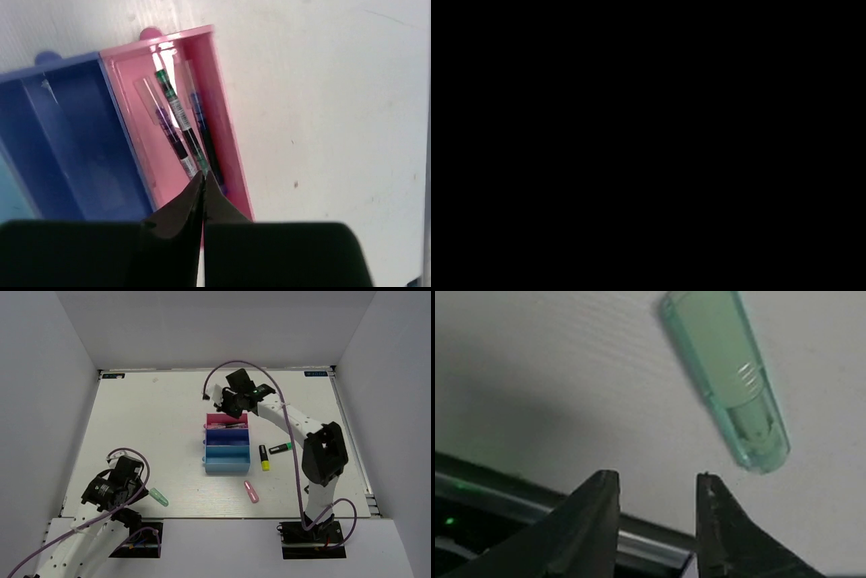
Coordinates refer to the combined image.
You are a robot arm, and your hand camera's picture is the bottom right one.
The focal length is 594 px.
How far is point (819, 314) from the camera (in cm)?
22.8
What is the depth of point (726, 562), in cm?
8.8
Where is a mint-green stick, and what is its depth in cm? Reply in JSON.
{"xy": [726, 371], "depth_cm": 22.0}
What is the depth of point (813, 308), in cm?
22.7
